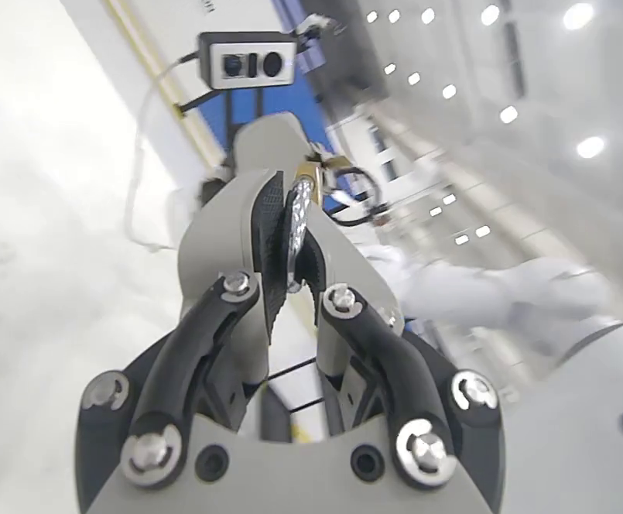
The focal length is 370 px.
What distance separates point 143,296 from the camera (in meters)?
0.435

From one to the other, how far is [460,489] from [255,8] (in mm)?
3044

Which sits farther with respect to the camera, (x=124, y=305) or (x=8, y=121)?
(x=124, y=305)

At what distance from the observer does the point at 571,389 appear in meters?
0.436

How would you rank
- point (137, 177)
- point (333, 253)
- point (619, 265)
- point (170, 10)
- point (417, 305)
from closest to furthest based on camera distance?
point (333, 253), point (137, 177), point (417, 305), point (170, 10), point (619, 265)

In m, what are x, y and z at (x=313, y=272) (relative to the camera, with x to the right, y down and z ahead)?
(0.000, 0.004, 0.111)

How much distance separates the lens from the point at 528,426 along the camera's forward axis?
438mm

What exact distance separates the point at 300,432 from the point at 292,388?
0.302 metres

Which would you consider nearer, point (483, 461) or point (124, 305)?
point (483, 461)

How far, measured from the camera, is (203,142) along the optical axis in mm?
3046

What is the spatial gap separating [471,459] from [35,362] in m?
0.303

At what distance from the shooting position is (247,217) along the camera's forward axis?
0.342 feet

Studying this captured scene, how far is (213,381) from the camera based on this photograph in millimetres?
85

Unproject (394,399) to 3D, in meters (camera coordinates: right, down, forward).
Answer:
(0.016, 0.027, 0.075)

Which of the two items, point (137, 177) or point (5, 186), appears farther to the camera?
point (137, 177)

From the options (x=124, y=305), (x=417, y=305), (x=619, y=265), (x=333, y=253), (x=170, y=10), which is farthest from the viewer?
(x=619, y=265)

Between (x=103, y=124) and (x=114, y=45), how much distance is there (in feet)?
7.830

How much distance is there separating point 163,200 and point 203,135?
2700 millimetres

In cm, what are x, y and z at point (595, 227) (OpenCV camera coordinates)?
(358.9, -35.3, 464.7)

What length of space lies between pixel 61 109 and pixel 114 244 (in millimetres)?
166

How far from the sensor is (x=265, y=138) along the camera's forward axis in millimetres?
183

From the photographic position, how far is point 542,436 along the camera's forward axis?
420 mm

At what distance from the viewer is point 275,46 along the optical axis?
0.247 metres
